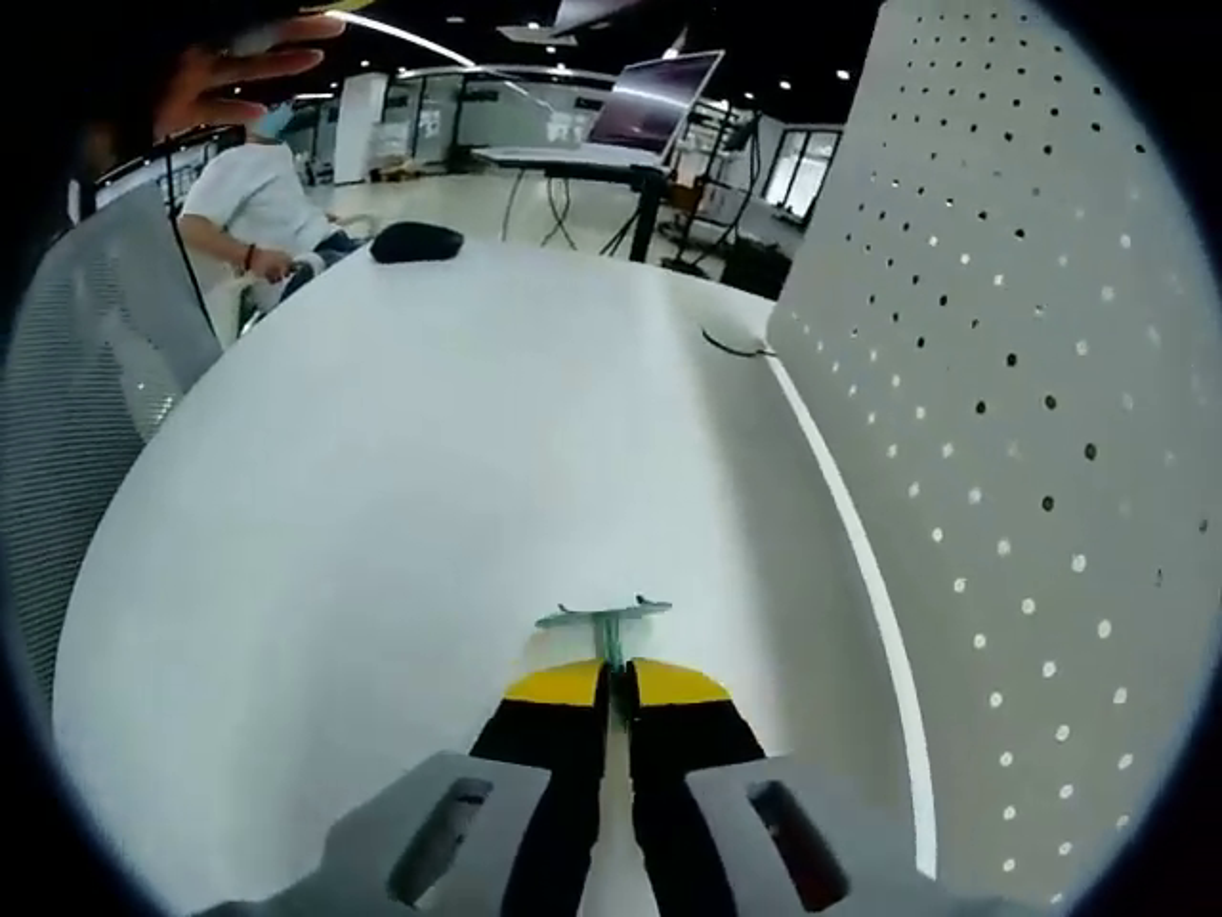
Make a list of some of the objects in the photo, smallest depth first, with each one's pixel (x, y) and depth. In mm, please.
white desk: [340, 551], 124 mm
white desk: [638, 170], 465 mm

